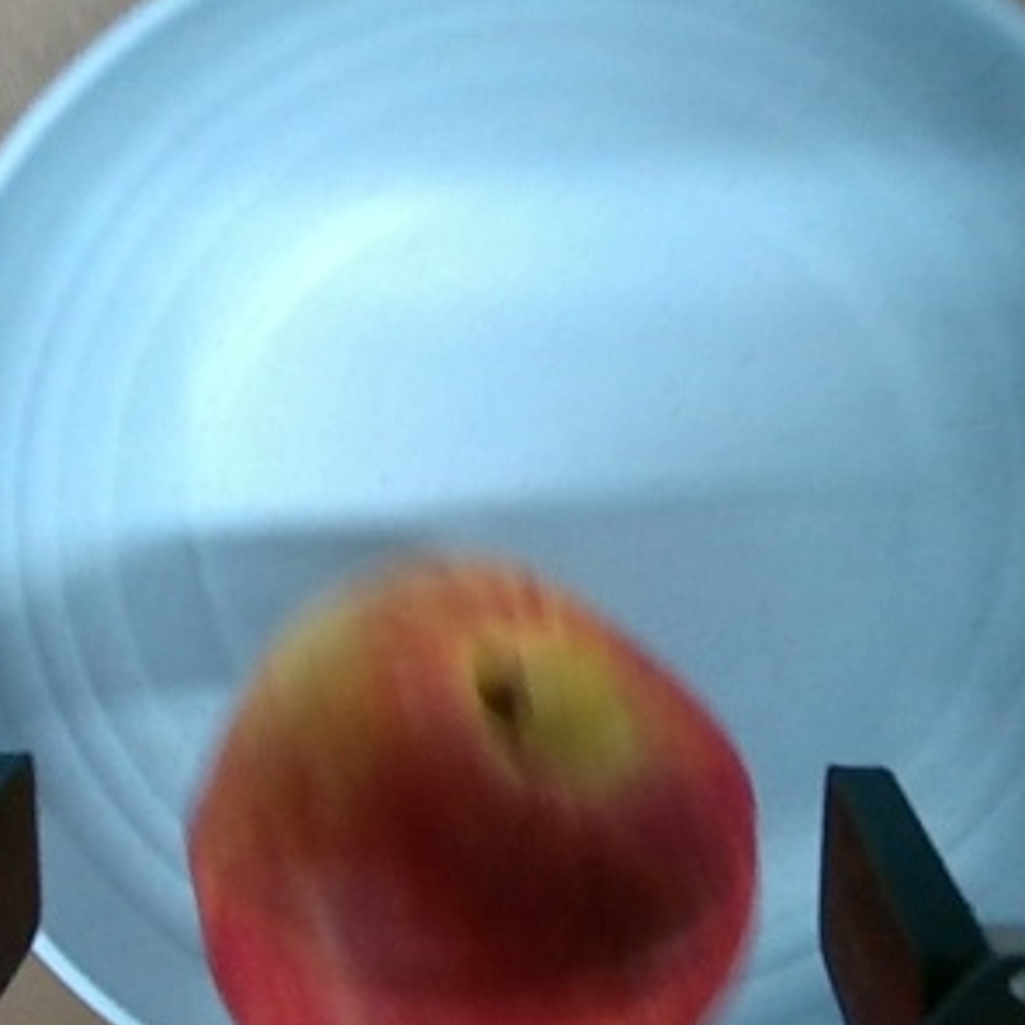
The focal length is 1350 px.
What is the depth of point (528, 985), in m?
0.16
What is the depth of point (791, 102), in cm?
19.5
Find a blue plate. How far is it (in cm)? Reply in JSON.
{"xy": [576, 116], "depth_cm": 19.7}
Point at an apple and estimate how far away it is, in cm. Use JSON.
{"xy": [472, 850], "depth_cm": 16.1}
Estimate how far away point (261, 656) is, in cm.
21.6
